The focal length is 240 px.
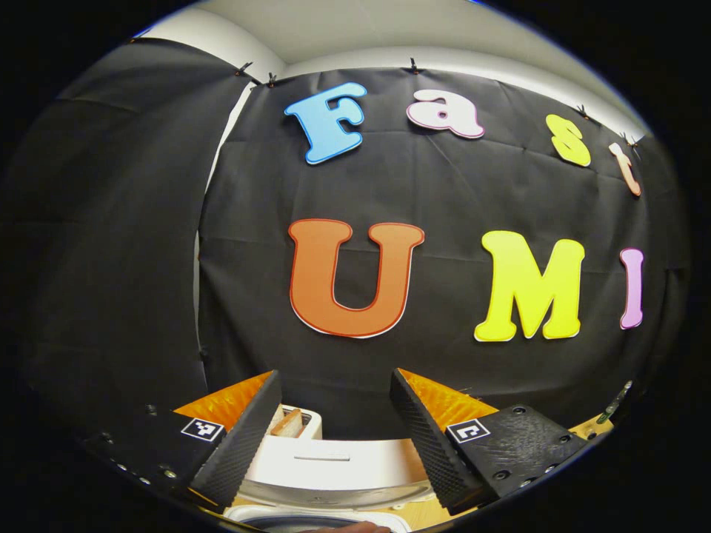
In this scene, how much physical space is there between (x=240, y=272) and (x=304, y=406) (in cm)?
39.5

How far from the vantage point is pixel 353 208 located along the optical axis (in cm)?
51.5

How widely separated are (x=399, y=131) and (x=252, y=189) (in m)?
0.41

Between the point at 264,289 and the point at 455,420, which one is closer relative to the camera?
the point at 455,420

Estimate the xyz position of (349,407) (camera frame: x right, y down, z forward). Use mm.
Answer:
(-11, 366, 452)

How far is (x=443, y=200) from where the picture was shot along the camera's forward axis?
1.592 ft

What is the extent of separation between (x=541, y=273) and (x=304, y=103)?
0.84 metres

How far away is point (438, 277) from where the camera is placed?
1.544 feet

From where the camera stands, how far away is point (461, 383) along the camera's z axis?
430mm

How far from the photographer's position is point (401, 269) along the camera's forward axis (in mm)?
483

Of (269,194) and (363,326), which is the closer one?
(363,326)

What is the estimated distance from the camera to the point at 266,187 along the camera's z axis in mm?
540

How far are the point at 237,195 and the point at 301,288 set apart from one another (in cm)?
32.4

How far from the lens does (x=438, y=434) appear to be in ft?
0.22

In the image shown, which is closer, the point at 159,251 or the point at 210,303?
the point at 159,251

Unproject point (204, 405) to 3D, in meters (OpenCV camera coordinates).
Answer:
(-0.075, 0.079, 0.080)

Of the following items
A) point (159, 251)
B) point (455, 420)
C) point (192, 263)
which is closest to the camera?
point (455, 420)

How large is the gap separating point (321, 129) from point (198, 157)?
351 mm

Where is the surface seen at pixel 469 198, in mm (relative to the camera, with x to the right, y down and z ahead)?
(262, -175, 475)

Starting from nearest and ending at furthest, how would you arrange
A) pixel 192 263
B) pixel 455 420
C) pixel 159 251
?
pixel 455 420
pixel 159 251
pixel 192 263

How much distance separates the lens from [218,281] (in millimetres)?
507

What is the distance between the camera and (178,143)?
1.329 feet

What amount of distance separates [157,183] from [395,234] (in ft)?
1.93
